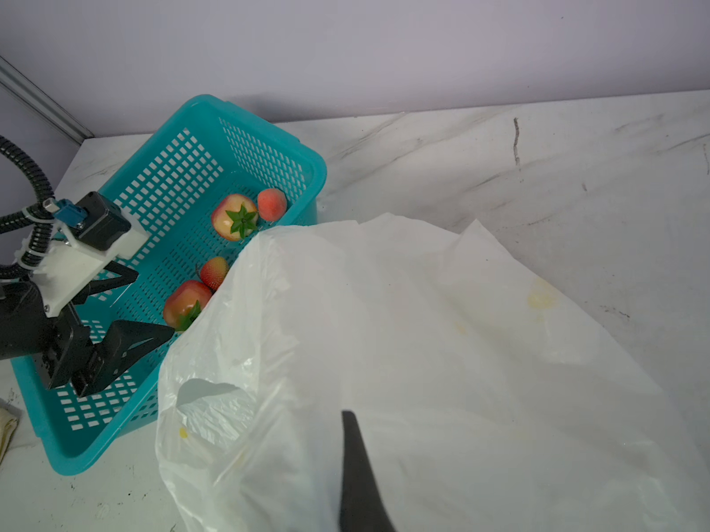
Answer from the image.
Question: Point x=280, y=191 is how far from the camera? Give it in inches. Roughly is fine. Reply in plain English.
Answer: Relative to the camera, point x=280, y=191 sits at a depth of 15 inches.

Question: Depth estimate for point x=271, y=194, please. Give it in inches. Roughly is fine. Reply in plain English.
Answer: The estimated depth of point x=271, y=194 from the camera is 15 inches.

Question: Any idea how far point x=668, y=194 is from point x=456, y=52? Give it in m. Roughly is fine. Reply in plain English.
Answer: Straight-line distance, point x=668, y=194 to point x=456, y=52: 0.27 meters.

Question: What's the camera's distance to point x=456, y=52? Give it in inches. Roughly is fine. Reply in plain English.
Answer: The camera sees point x=456, y=52 at a depth of 15 inches.

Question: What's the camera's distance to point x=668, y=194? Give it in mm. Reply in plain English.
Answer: Point x=668, y=194 appears at a camera distance of 328 millimeters.

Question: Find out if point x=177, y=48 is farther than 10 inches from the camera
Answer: Yes

